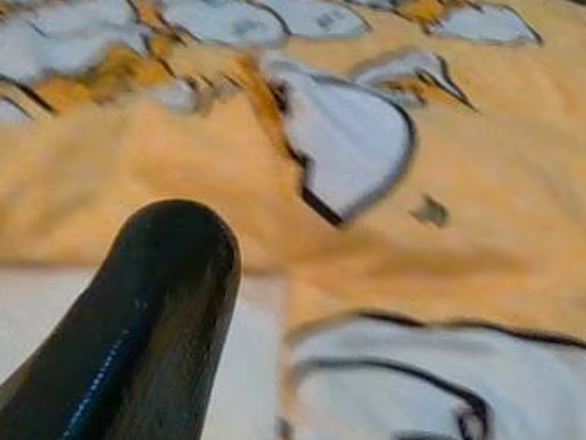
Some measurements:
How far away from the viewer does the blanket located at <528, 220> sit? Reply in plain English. The estimated depth of the blanket located at <528, 220> from the camera is 380 mm.
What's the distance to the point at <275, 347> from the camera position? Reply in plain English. The photo places the point at <275, 347> at a depth of 340 mm.
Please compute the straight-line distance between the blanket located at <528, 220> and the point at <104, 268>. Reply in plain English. The straight-line distance between the blanket located at <528, 220> and the point at <104, 268> is 329 mm.
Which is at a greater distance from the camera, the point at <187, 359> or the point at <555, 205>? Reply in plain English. Of the point at <187, 359> and the point at <555, 205>, the one with the larger depth is the point at <555, 205>.
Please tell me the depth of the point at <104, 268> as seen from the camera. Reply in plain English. From the lens, the point at <104, 268> is about 87 mm away.
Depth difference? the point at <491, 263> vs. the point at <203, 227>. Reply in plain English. The camera's distance to the point at <491, 263> is greater than its distance to the point at <203, 227> by 268 mm.
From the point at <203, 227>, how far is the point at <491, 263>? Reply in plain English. Measured in 3D, the distance from the point at <203, 227> to the point at <491, 263> is 292 mm.
